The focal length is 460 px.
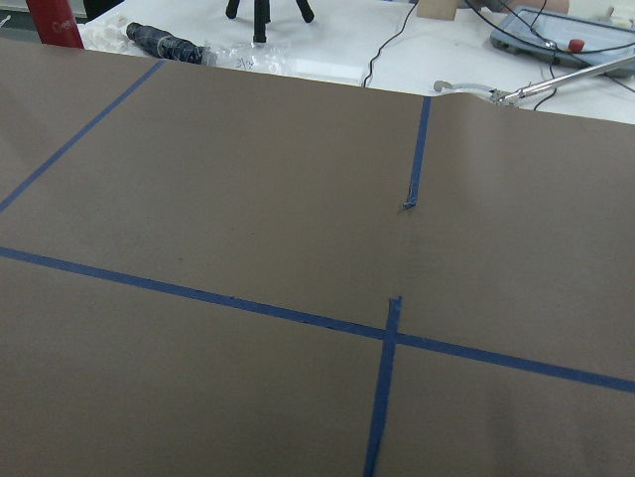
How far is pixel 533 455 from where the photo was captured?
0.31 meters

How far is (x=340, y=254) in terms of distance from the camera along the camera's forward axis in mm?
431

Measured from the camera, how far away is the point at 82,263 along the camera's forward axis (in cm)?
41.8

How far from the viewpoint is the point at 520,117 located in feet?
1.99

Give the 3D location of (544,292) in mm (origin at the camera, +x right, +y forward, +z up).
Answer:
(197, 402, -45)

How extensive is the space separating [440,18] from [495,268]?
907mm

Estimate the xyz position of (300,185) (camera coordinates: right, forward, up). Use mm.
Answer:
(-19, 501, 61)

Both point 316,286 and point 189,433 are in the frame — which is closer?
point 189,433

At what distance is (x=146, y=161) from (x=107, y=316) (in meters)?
0.21

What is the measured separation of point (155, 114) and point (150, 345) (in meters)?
0.35

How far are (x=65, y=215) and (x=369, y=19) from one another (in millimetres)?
902

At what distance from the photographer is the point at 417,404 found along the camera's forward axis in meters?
0.33

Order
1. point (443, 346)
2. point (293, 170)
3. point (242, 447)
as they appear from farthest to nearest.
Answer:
1. point (293, 170)
2. point (443, 346)
3. point (242, 447)

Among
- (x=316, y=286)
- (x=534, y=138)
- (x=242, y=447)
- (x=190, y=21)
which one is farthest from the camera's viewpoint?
(x=190, y=21)

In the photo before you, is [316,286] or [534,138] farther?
[534,138]

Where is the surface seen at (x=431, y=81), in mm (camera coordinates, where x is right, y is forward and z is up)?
(217, 887, 306)

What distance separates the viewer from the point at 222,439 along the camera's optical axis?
1.022 feet

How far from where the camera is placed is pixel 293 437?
313mm

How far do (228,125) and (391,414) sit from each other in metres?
0.40

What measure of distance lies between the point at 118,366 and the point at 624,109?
3.016ft

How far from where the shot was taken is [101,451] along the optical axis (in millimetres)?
305

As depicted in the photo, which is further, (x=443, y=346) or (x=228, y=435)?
(x=443, y=346)

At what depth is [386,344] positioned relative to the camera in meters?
0.36
